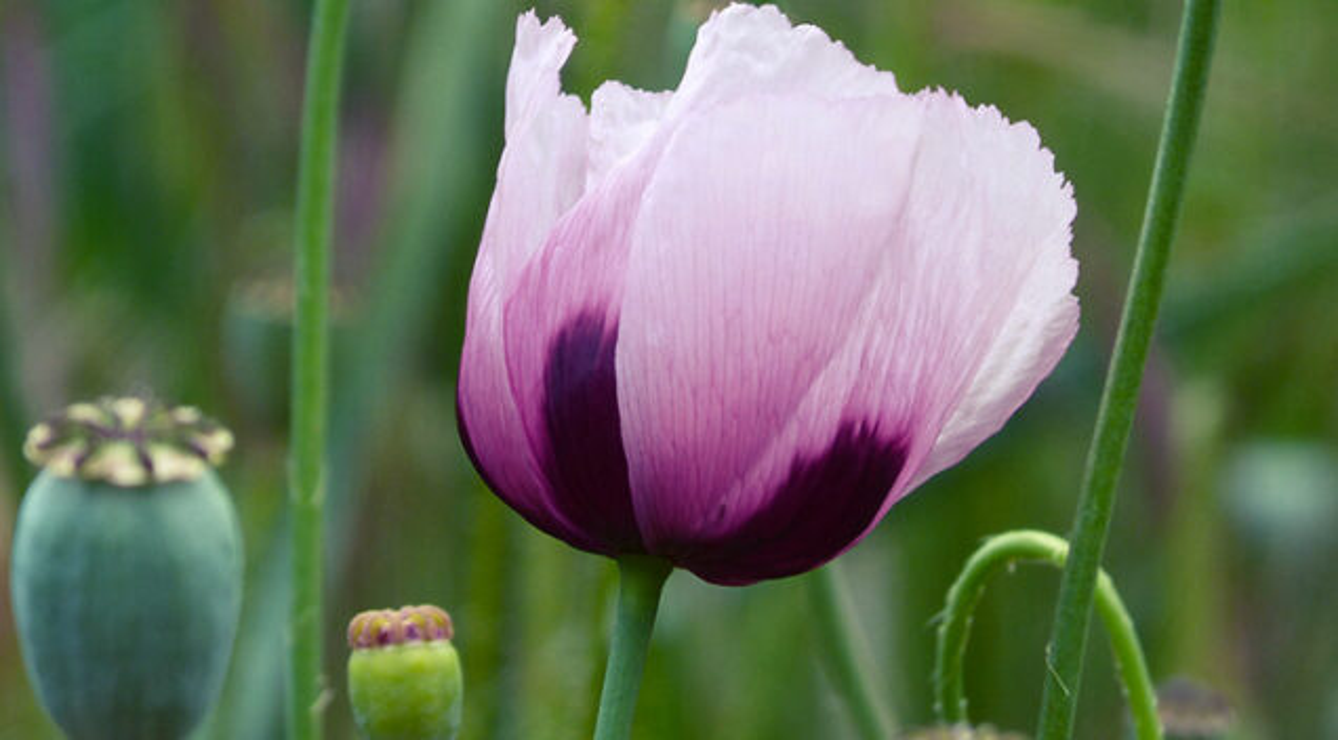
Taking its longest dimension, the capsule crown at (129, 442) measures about 22 mm.
